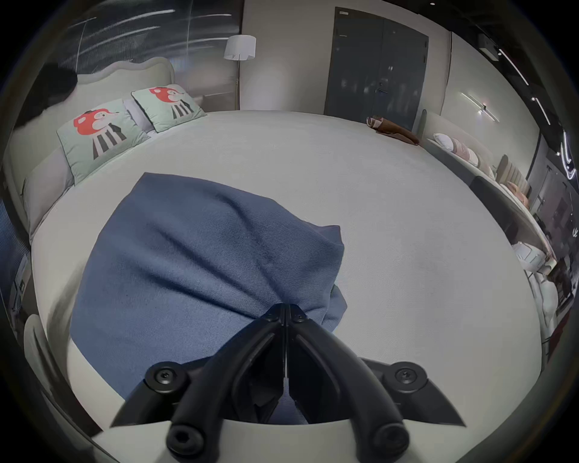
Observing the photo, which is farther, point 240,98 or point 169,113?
point 240,98

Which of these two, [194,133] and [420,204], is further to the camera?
[194,133]

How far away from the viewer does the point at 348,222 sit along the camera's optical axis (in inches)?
7.71

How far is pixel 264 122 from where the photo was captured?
616 mm

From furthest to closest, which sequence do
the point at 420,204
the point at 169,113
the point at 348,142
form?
the point at 169,113
the point at 348,142
the point at 420,204

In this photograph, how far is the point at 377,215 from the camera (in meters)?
0.209

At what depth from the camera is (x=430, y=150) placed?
66.07 inches

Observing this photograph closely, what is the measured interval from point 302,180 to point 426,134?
9.433ft

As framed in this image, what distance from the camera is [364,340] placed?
0.350 ft

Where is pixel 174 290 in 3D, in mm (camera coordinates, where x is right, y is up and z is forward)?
(-96, -49, 117)

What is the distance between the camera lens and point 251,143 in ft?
1.262

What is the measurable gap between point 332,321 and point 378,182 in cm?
26.0

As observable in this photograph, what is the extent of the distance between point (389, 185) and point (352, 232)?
0.169 metres

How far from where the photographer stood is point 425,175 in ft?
1.197

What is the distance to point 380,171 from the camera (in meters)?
0.319

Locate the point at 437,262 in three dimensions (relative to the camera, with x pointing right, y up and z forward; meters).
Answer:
(0.181, -0.036, 0.157)

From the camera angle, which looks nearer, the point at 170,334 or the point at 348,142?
the point at 170,334

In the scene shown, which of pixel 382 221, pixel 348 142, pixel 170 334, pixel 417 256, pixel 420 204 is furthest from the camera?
pixel 348 142

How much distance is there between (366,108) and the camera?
6.494ft

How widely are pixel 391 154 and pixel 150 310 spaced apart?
633 millimetres

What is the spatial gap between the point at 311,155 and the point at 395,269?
11.13 inches

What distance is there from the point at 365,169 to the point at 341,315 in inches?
11.63

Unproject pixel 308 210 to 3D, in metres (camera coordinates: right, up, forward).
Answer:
(0.023, 0.027, 0.204)
